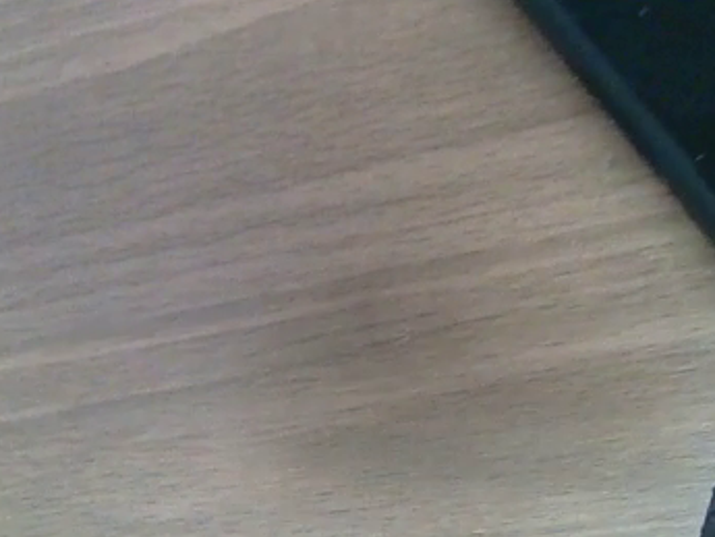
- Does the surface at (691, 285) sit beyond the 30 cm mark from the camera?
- No.
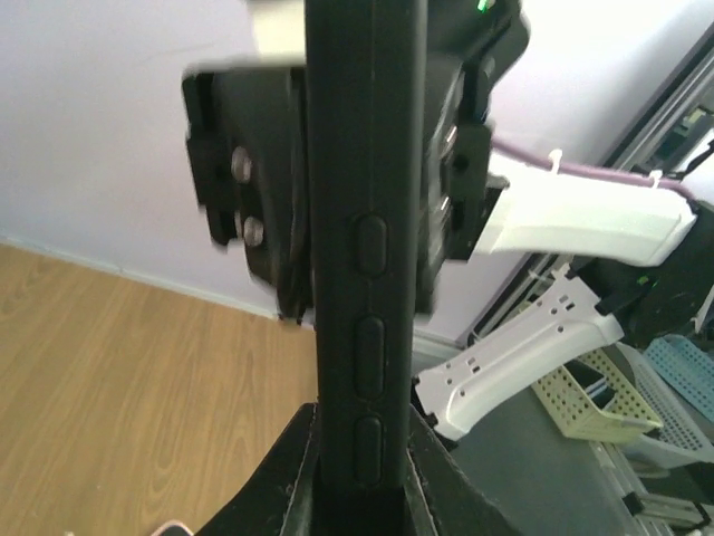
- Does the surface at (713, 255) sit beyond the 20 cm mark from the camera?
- Yes.
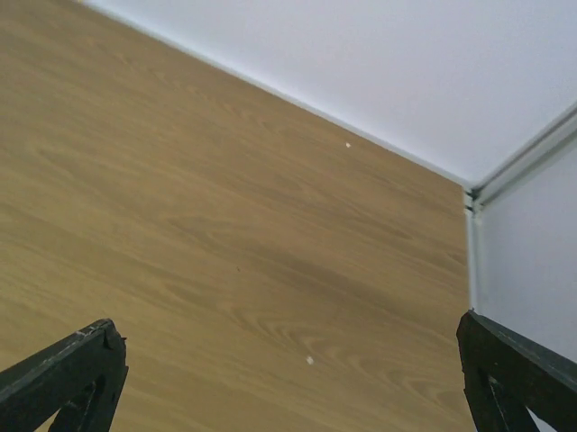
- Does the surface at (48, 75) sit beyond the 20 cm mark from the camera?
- Yes.
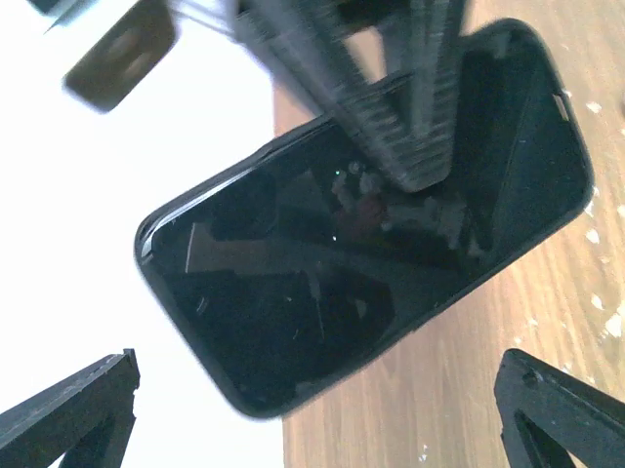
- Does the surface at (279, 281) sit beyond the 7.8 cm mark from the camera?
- Yes.
